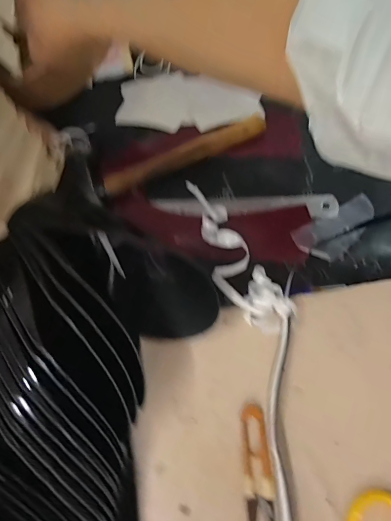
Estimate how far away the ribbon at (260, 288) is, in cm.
37.6
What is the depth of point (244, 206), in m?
0.407
